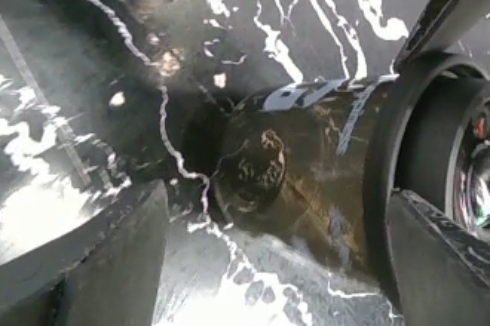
**Depth reading at the cup at (309, 169)?**
roughly 18.9 centimeters

**Need the left-right offset of the cup at (309, 169) wrt the fingertips.**
right 0.8 centimeters

